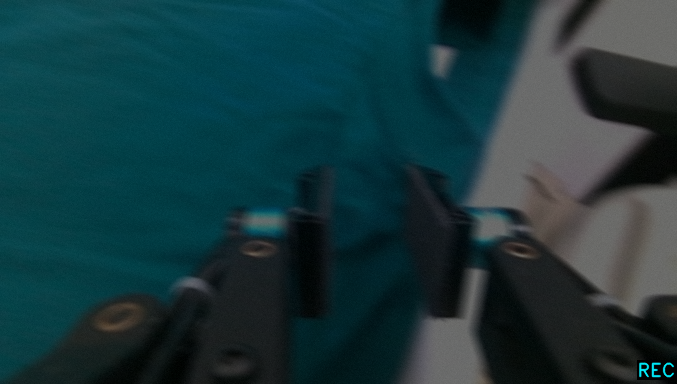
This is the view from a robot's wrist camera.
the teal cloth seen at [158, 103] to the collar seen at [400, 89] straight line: 4 in
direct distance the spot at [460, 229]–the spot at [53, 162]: 5 in
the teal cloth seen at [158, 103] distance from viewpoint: 5 in
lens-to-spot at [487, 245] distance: 3 in
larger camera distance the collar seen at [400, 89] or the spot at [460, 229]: the collar seen at [400, 89]
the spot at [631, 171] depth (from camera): 15 in
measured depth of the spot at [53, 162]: 4 in
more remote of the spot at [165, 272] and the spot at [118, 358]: the spot at [165, 272]
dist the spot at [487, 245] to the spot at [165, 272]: 3 in
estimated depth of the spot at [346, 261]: 4 in
